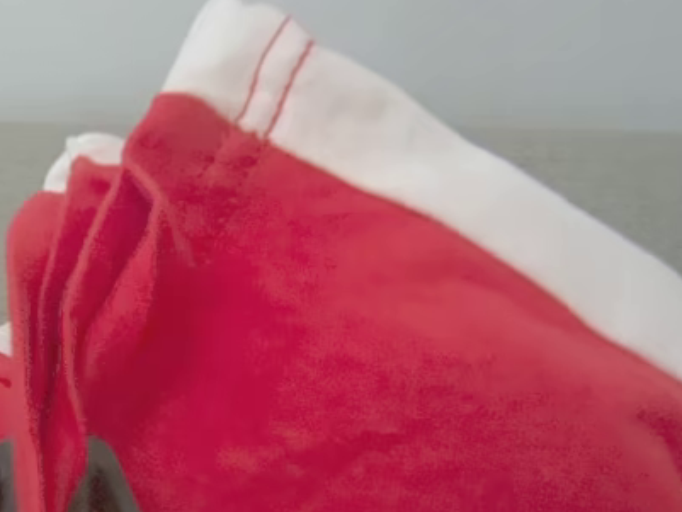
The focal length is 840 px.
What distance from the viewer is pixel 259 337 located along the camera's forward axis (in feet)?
0.429

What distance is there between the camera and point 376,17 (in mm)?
505

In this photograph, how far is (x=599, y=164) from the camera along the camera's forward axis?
0.311m

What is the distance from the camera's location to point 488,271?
0.146 metres

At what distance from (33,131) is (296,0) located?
0.177 meters

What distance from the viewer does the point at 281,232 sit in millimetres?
140

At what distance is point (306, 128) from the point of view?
14.5 cm

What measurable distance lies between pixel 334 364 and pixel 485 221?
0.116 ft

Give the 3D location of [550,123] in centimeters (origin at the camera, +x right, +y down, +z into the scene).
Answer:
(10.4, -6.6, 51.2)

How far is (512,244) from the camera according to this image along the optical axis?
0.488 ft

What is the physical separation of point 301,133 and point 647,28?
372 mm

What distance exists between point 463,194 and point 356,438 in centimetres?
4.5

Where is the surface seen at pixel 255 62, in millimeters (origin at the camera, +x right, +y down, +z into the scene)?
(-14, -31, 143)

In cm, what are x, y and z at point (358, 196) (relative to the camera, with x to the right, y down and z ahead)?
(0.2, -0.9, 14.6)

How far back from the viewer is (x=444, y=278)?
5.63 inches

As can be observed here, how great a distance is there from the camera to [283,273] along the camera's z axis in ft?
0.450
